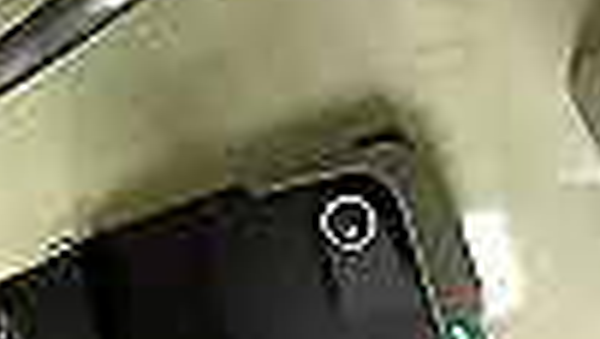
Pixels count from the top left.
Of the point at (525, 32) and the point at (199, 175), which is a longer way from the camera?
point at (199, 175)
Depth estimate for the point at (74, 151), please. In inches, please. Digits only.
39.3
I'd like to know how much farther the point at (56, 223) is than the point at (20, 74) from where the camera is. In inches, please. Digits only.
30.9
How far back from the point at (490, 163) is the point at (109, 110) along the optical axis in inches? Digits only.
6.7
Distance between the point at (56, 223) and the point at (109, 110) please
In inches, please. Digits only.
10.4
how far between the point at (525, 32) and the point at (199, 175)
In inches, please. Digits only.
21.4
